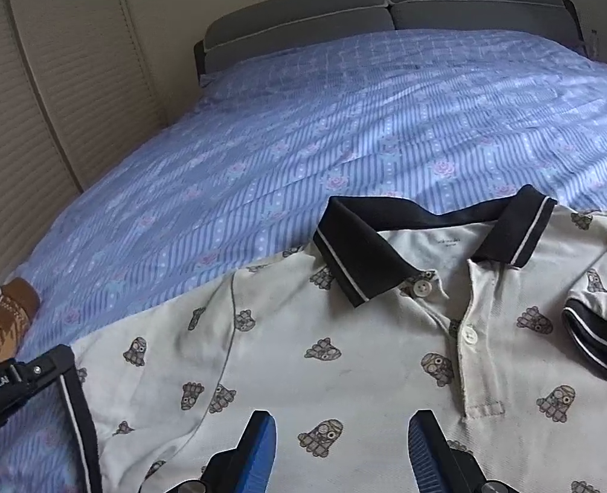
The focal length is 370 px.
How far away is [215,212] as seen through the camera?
39.5 centimetres

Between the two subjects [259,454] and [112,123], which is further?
[112,123]

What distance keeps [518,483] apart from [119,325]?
0.982 feet

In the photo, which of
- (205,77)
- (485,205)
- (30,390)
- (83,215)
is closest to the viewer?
(30,390)

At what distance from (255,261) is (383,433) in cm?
16.7

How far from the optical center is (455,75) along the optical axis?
0.704 metres

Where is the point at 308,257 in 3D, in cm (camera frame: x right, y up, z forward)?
(0.4, -0.8, 27.0)

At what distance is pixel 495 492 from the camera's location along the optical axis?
61mm

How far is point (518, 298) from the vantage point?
194 mm

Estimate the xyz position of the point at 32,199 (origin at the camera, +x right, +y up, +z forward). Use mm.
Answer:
(-1044, 240, 1156)

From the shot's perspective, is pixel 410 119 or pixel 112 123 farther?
pixel 112 123

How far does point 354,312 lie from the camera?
225 mm

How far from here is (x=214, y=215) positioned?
1.283 ft

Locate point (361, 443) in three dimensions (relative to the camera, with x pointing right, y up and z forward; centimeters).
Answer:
(2.7, -9.5, 16.1)

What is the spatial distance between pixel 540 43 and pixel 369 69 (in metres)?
0.720

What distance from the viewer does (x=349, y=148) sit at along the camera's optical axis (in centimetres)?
43.5

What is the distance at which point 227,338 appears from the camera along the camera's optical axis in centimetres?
23.7

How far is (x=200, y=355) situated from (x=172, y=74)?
2.209 m

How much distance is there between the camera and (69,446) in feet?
0.656

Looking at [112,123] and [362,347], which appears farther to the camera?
[112,123]

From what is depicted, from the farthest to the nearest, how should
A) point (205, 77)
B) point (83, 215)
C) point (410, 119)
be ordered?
1. point (205, 77)
2. point (83, 215)
3. point (410, 119)

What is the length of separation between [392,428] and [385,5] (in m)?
1.800

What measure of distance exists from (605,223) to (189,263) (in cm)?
34.1
